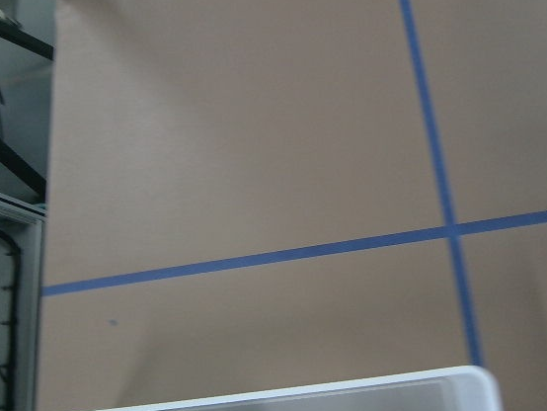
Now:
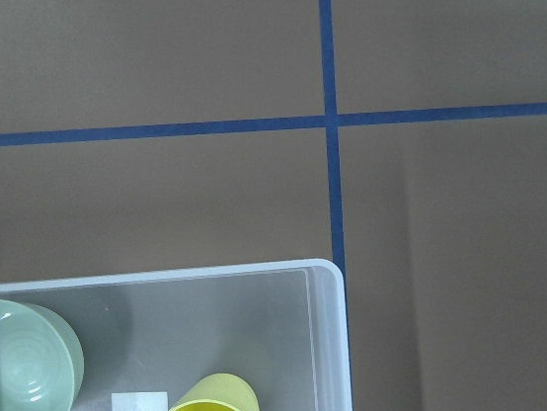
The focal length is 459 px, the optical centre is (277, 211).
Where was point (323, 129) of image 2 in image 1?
[445, 240]
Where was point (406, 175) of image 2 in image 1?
[537, 277]
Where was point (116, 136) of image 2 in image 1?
[253, 261]
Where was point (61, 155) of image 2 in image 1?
[207, 281]
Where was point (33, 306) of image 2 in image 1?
out of view
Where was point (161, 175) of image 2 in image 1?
[295, 293]
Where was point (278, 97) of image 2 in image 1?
[397, 214]
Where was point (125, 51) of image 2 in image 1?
[258, 189]
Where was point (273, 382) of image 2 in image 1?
out of view
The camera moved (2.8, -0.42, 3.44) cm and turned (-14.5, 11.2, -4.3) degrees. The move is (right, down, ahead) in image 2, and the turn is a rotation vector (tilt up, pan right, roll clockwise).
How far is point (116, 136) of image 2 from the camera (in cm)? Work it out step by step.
In image 1: (253, 261)
Lens distortion: small
With the camera's turn undone = (253, 261) rotated by (14.5, -11.2, 4.3) degrees = (161, 138)
Shift in x = 161 − 116 = 45 px
Pixels from centre = 161 − 277 = -116 px
Depth = (focal length × move right − pixels from centre × move ahead) ÷ shift = (459 × 2.8 − (-116) × 3.44) ÷ 45 = (1285.2 − (-399.04)) ÷ 45 = 1684.24 ÷ 45 = 37.4 cm
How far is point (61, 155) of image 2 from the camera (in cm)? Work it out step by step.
In image 1: (207, 281)
Lens distortion: small
With the camera's turn undone = (207, 281) rotated by (14.5, -11.2, 4.3) degrees = (110, 155)
Shift in x = 110 − 61 = 49 px
Pixels from centre = 110 − 277 = -167 px
Depth = (focal length × move right − pixels from centre × move ahead) ÷ shift = (459 × 2.8 − (-167) × 3.44) ÷ 49 = (1285.2 − (-574.48)) ÷ 49 = 1859.68 ÷ 49 = 38.0 cm
